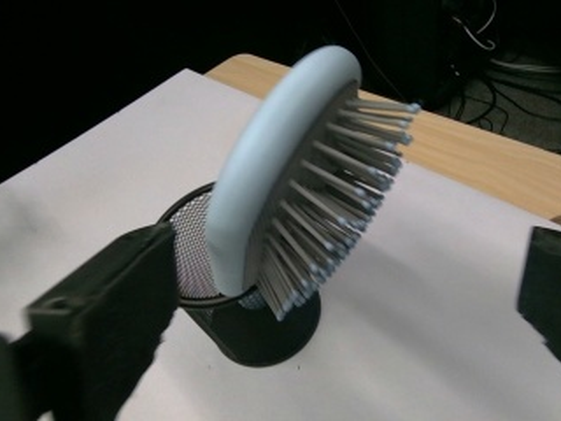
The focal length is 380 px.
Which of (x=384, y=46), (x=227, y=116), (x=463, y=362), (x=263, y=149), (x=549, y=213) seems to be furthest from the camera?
(x=384, y=46)

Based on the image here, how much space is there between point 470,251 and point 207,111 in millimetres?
368

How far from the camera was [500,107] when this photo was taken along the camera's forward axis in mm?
1359

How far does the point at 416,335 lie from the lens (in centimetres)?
24.6

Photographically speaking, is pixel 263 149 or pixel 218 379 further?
pixel 218 379

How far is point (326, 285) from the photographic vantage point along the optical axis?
11.45 inches

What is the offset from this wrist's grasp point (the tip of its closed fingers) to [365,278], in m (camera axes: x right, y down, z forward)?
(0.047, 0.045, 0.174)

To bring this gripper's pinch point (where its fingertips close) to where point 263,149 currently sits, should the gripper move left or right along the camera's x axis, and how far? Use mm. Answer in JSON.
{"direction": "left", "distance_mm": 23}

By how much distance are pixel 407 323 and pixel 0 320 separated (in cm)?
35.3

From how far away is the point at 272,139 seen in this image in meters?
0.129

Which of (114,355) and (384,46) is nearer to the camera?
(114,355)

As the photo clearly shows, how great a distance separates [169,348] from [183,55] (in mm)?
950

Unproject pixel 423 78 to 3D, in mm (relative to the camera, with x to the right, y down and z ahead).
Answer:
(502, -465, 1299)

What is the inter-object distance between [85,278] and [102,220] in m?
0.381

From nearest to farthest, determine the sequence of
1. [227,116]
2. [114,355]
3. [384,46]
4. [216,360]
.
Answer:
[114,355]
[216,360]
[227,116]
[384,46]

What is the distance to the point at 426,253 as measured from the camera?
28.4 centimetres

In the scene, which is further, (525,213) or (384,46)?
(384,46)

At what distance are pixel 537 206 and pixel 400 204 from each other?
0.117 m

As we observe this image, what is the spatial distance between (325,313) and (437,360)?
8.1cm

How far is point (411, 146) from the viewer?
0.395 m

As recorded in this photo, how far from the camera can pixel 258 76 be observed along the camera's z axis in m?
0.569

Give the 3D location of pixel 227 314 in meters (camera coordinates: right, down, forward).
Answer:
(-0.029, 0.057, 0.213)

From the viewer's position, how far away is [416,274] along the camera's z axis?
0.902 feet

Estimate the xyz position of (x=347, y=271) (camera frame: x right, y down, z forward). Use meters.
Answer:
(0.053, 0.047, 0.293)

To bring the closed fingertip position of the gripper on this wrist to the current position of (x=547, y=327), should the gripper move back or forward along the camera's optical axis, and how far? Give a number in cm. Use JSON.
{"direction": "back", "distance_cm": 3.5}

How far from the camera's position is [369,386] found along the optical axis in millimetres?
235

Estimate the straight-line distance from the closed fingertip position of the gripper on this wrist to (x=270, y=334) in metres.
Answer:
0.148
